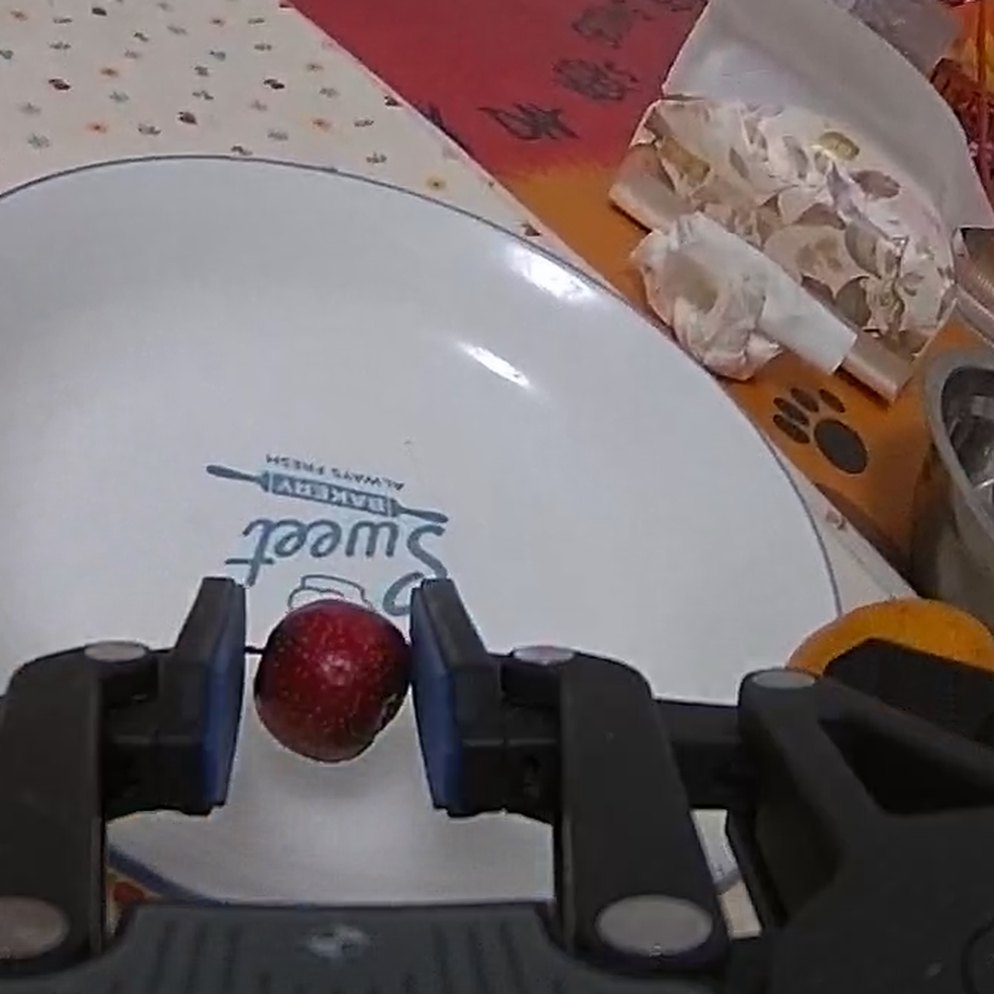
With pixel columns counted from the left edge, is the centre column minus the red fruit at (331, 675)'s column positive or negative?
positive
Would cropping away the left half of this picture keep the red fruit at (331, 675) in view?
no
